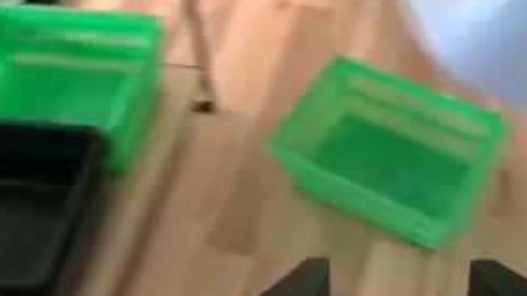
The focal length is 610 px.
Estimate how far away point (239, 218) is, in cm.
47.2
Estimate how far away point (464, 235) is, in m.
0.47
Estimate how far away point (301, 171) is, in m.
0.46
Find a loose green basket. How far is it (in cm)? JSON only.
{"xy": [389, 147], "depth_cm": 51.4}
